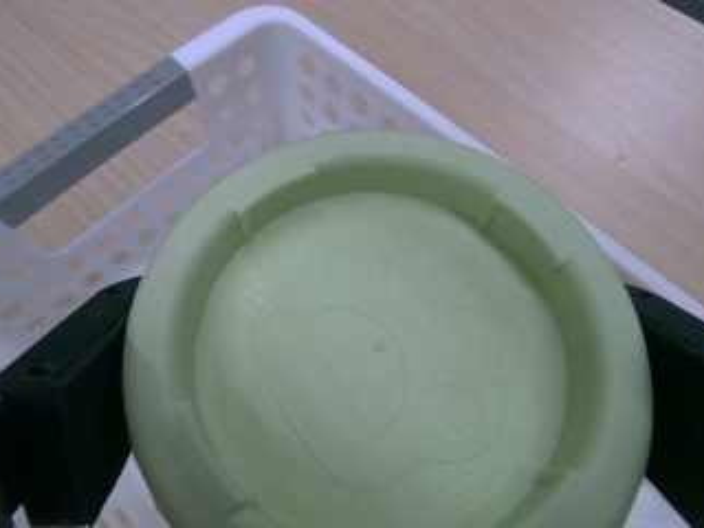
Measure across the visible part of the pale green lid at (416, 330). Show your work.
True span ~ 7.7 cm
Edge pixels: (128, 330), (639, 330)
Span in pixels = 639 - 128 = 511 px
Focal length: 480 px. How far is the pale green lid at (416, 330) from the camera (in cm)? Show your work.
Depth = focal length * true span / span in pixels = 480 * 7.7 / 511 = 7.2 cm
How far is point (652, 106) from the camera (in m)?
0.26
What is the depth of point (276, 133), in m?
0.23
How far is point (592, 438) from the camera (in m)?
0.07
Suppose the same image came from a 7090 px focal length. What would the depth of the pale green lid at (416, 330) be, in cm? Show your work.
Depth = focal length * true span / span in pixels = 7090 * 7.7 / 511 = 106.8 cm
